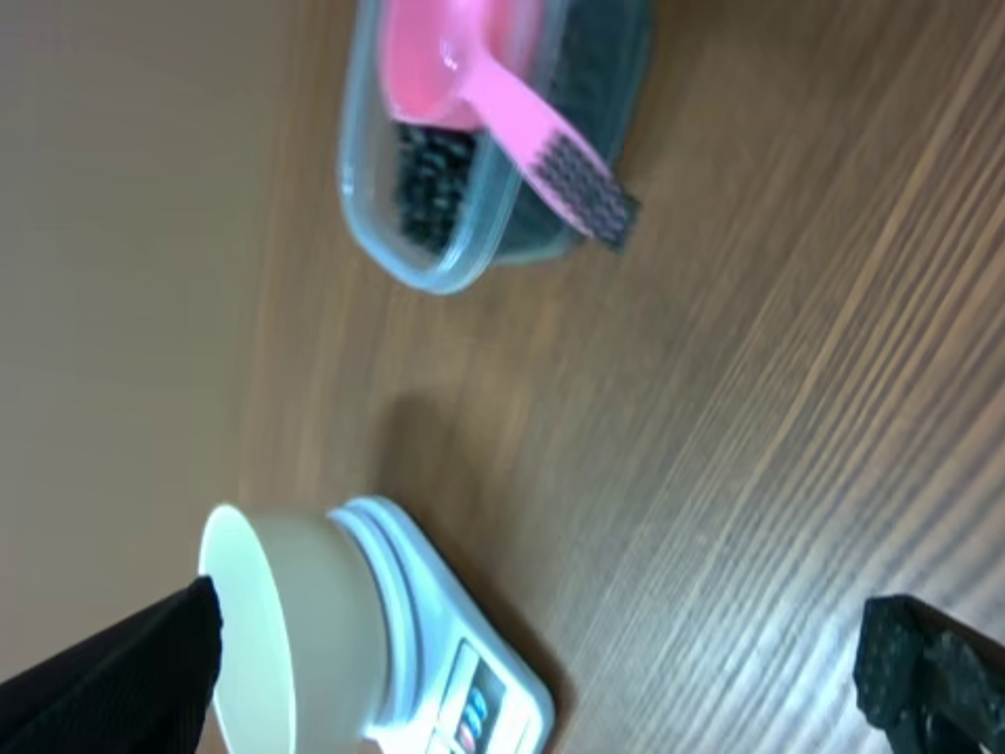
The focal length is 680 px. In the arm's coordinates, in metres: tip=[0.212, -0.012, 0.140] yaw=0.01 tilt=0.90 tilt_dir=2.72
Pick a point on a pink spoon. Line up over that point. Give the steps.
Pink spoon: at (447, 84)
Spot straight below the gripper: (950, 466)
Offset right in the image ≈ -0.142 m
Offset up in the image ≈ 0.122 m
Image right, in the arm's axes = (cos(yaw), sin(yaw)) = (cos(0.01), sin(0.01)) = (1.000, 0.010)
Image up, in the arm's axes = (-sin(yaw), cos(yaw)) = (-0.010, 1.000)
Move = offset right × image right + offset up × image up = -0.142 × (1.000, 0.010) + 0.122 × (-0.010, 1.000) = (-0.143, 0.121) m
Goal = tip + move = (0.212, -0.012) + (-0.143, 0.121) = (0.069, 0.109) m
Length of the move = √((-0.143)² + 0.121²) = 0.187 m
Lined up to begin with (within 0.02 m)? 0.187 ≥ 0.02, so no
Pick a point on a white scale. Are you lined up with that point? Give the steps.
White scale: at (465, 694)
Spot straight below the gripper: (950, 466)
Offset right in the image ≈ -0.216 m
Offset up in the image ≈ -0.158 m
Image right, in the arm's axes = (cos(yaw), sin(yaw)) = (cos(0.01), sin(0.01)) = (1.000, 0.010)
Image up, in the arm's axes = (-sin(yaw), cos(yaw)) = (-0.010, 1.000)
Move = offset right × image right + offset up × image up = -0.216 × (1.000, 0.010) + (-0.158) × (-0.010, 1.000) = (-0.214, -0.160) m
Goal = tip + move = (0.212, -0.012) + (-0.214, -0.160) = (-0.002, -0.172) m
Length of the move = √((-0.214)² + (-0.160)²) = 0.267 m
Lined up (within 0.02 m)? 0.267 ≥ 0.02, so no
